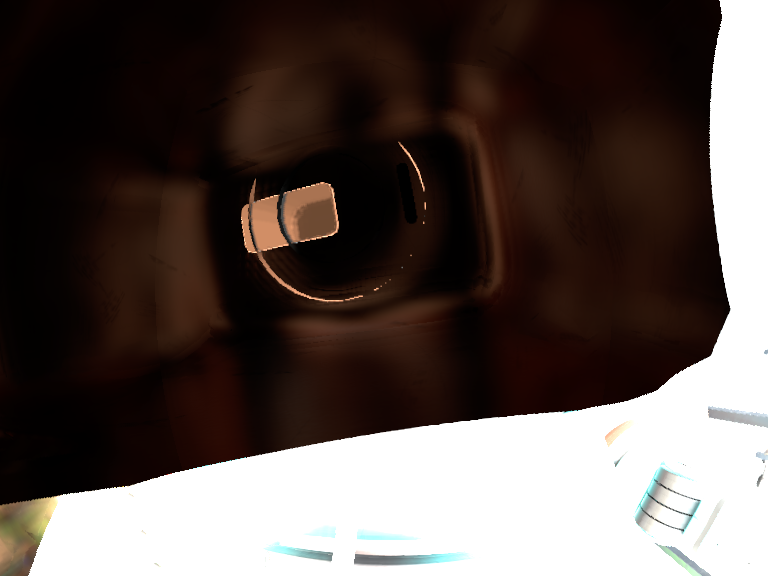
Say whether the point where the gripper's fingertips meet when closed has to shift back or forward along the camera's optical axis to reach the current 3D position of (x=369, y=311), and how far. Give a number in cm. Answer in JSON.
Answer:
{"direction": "back", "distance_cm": 9.9}

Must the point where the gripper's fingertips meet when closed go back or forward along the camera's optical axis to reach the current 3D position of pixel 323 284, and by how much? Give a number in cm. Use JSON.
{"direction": "back", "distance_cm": 9.5}

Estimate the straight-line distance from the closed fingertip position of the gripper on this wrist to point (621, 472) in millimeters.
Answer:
620

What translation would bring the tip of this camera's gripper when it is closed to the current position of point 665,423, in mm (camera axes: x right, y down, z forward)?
(667, 331, 245)

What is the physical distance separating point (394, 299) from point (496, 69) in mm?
46

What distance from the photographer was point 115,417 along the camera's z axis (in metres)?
0.019

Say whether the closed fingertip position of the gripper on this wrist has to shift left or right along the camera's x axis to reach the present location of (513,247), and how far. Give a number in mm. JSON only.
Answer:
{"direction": "right", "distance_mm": 20}

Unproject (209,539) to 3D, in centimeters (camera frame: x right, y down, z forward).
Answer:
(-18.7, 27.0, 18.8)

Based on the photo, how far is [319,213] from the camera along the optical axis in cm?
6.1

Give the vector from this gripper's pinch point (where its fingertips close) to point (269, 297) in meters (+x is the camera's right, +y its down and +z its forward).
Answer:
(-0.030, 0.010, -0.093)

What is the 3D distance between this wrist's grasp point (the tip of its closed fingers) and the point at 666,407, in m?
0.769

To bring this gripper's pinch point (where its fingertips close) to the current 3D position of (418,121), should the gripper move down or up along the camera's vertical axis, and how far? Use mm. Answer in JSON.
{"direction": "up", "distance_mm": 26}

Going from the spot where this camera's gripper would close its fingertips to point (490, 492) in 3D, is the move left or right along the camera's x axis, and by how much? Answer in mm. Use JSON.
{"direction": "right", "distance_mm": 18}

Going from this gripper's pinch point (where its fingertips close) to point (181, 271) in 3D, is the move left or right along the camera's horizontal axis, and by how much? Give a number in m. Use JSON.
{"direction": "left", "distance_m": 0.048}

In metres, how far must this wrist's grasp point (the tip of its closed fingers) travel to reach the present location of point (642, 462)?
0.614

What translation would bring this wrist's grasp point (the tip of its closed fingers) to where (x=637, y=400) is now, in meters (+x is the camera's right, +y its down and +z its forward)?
(0.559, 0.258, 0.278)

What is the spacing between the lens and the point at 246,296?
67 mm

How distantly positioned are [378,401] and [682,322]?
0.079ft

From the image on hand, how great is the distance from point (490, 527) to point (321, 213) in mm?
73

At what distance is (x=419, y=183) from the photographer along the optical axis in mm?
59
